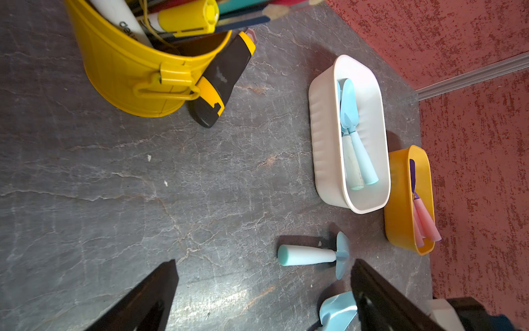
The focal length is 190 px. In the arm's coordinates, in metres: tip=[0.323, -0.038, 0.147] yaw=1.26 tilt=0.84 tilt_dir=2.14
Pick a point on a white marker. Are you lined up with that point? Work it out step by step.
White marker: pixel (127, 22)
Where the gripper would land, going straight down: (190, 228)
Gap right in the image ≈ -0.066 m
Gap up in the image ≈ 0.127 m
Image right, in the arm's axes = (cos(yaw), sin(yaw)) = (cos(1.26), sin(1.26)) = (0.306, 0.952)
Image up, in the arm's axes = (-sin(yaw), cos(yaw)) = (-0.952, 0.306)
Move = gap right · image right + gap up · image up = -0.066 · (0.306, 0.952) + 0.127 · (-0.952, 0.306) = (-0.141, -0.024) m
New position = tip + move = (0.323, -0.038) + (-0.141, -0.024) = (0.182, -0.062) m
Distance to move = √((-0.141)² + (-0.024)²) = 0.143 m
Lined up (within 0.02 m)? 0.143 ≥ 0.02, so no
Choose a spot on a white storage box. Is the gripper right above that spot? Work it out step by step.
White storage box: pixel (364, 200)
Where the gripper would land, going straight down: (190, 228)
Gap right in the image ≈ 0.299 m
Gap up in the image ≈ 0.020 m
Image right, in the arm's axes = (cos(yaw), sin(yaw)) = (cos(1.26), sin(1.26)) = (0.306, 0.952)
Image up, in the arm's axes = (-sin(yaw), cos(yaw)) = (-0.952, 0.306)
Move = gap right · image right + gap up · image up = 0.299 · (0.306, 0.952) + 0.020 · (-0.952, 0.306) = (0.072, 0.291) m
New position = tip + move = (0.323, -0.038) + (0.072, 0.291) = (0.395, 0.253) m
Distance to move = √(0.072² + 0.291²) = 0.300 m
Lined up (within 0.02 m)? 0.300 ≥ 0.02, so no
